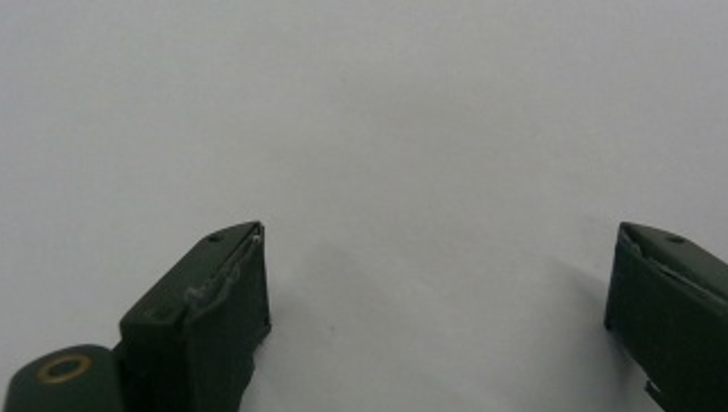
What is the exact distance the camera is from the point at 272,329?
10.7 centimetres

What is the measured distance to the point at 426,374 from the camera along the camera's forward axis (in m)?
0.101

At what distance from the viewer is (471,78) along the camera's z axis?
0.142m

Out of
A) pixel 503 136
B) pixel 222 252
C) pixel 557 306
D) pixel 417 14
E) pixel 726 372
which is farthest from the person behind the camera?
pixel 417 14

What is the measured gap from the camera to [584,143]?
12.9 centimetres

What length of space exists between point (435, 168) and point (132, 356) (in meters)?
0.084

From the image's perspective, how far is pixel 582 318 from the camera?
0.106 m

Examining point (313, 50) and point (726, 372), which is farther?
point (313, 50)

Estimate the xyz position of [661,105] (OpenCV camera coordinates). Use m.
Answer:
(0.085, -0.029, 0.135)

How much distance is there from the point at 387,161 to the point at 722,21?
0.401 ft

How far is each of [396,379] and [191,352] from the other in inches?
1.96

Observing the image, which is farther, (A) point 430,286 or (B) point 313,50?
(B) point 313,50

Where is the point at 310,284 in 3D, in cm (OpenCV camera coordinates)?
(-1.2, 1.7, 11.1)

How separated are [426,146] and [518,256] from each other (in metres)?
0.038

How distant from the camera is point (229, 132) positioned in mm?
135

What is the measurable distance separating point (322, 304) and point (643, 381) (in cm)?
7.1

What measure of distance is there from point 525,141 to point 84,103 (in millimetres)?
122

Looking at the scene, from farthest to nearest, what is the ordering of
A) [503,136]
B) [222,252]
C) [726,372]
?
[503,136], [222,252], [726,372]

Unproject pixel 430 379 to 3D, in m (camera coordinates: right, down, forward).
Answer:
(0.014, 0.036, 0.100)

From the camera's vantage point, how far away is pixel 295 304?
0.108 m

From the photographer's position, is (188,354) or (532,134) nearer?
(188,354)

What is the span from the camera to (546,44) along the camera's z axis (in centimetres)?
14.9

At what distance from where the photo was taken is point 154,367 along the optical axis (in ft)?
0.208
